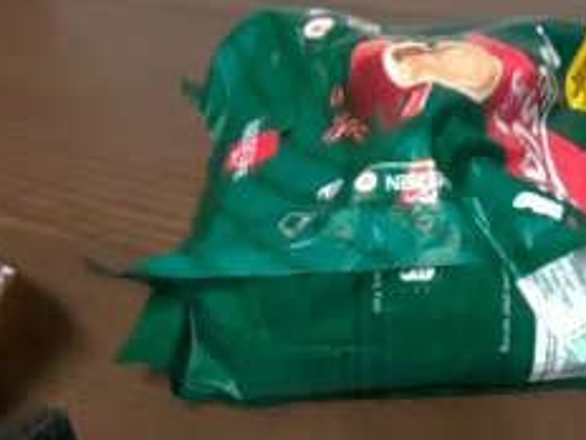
the spot at [127, 211] camera range	42 cm
the spot at [69, 99] camera range	51 cm
the spot at [481, 324] camera range	28 cm
the spot at [6, 69] camera range	54 cm
the spot at [377, 365] camera range	29 cm
the spot at [23, 155] camera range	46 cm
depth to the spot at [430, 218]	27 cm
